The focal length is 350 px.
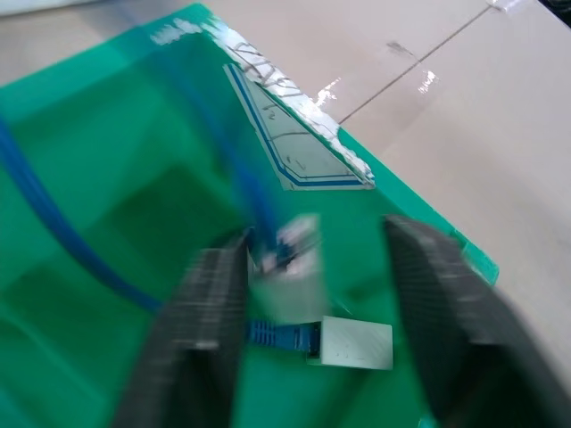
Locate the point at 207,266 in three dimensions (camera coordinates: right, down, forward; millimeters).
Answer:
(-16, 11, 74)

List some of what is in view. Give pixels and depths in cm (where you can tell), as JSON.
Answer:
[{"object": "white coupler", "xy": [291, 268]}, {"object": "white label", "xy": [294, 143], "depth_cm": 14.2}, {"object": "blue cable", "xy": [256, 198]}, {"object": "small white block", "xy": [354, 343], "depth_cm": 15.8}]

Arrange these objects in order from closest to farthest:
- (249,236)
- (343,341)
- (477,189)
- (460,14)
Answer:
(249,236), (343,341), (477,189), (460,14)

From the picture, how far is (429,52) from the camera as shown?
0.32 meters

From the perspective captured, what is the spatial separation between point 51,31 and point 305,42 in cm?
16.9

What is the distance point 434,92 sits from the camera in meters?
0.30

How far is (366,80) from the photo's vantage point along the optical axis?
0.905 ft

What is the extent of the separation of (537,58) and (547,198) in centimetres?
20.1

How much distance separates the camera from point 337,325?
6.29 inches

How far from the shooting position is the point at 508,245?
9.60 inches

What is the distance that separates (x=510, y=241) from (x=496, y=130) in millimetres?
108

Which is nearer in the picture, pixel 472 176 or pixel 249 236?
pixel 249 236

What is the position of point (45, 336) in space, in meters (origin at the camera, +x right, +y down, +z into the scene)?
(-0.089, 0.045, 0.130)

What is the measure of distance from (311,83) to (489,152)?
0.510ft

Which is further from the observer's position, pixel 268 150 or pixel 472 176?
pixel 472 176

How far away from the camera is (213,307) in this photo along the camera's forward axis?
6.4 centimetres

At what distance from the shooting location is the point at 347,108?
0.26 m

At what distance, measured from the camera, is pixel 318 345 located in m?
0.16
